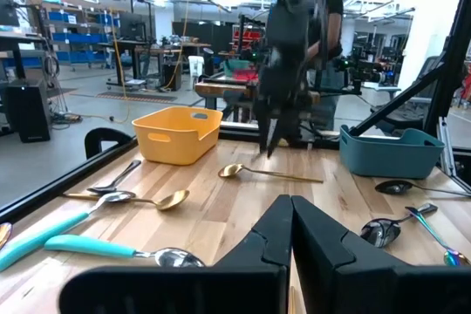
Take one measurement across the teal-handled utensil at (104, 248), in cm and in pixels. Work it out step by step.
Real size: about 18.6 cm
Endpoints: (46, 241), (201, 261)
Apparent size = sqrt((201 - 46)^2 + (261 - 241)^2) = 156 px
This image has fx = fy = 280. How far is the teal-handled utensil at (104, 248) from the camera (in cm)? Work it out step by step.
Distance from the camera = focal length * real size / apparent size = 280 * 18.6 / 156 = 33.4 cm
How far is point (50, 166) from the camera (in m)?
2.46
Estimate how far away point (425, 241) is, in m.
0.41
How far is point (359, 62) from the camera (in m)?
1.86
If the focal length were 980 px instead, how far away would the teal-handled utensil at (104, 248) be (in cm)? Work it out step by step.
Distance from the camera = focal length * real size / apparent size = 980 * 18.6 / 156 = 116.8 cm
